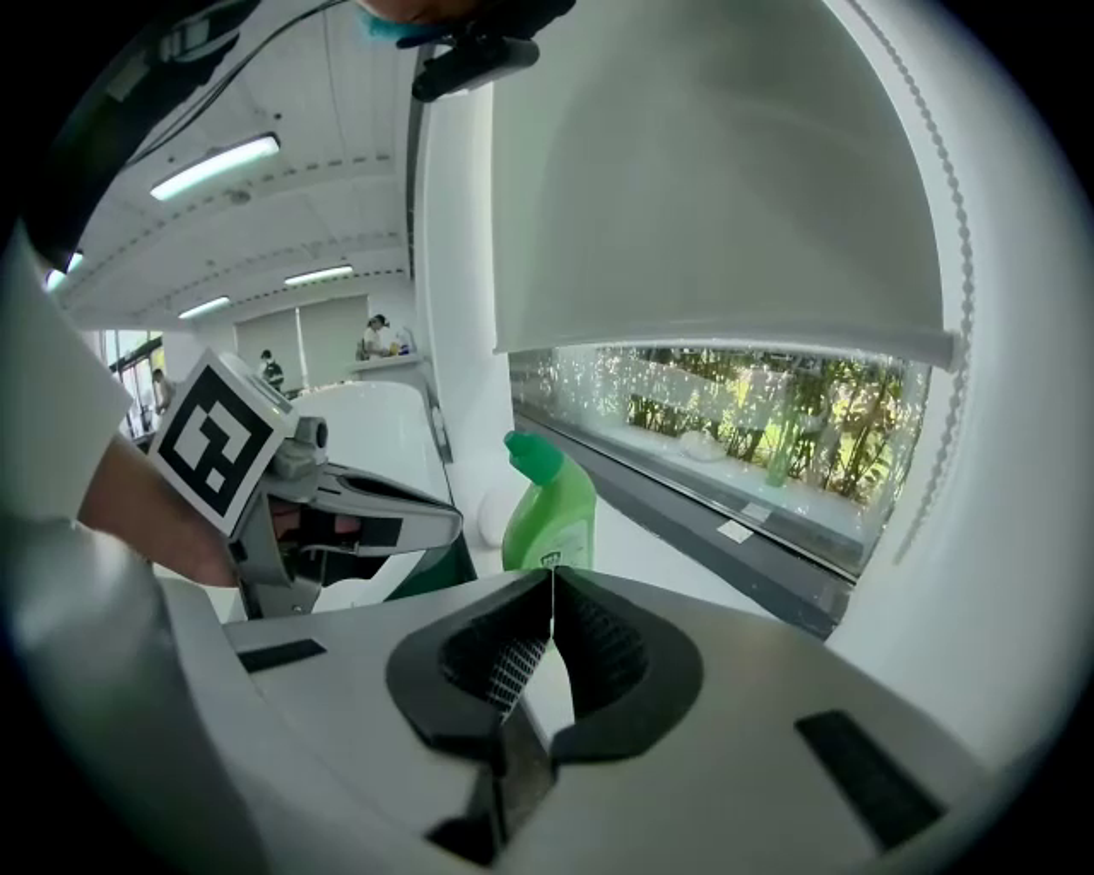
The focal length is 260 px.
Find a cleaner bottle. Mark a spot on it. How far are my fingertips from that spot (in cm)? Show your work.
Where the fingertips would meet: at (533, 560), depth ≈ 10.7 cm
Cleaner bottle: at (549, 503), depth ≈ 18.9 cm
Forward = object depth - fingertip depth = 18.9 - 10.7 = 8.2 cm
Right of the fingertips ≈ 0.7 cm
Down from the fingertips ≈ -0.5 cm
Total distance = √(forward² + right² + down²) = √(8.2² + 0.7² + (-0.5)²) = 8.2 cm
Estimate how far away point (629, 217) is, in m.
0.217
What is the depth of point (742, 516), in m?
0.353
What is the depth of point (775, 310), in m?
0.129
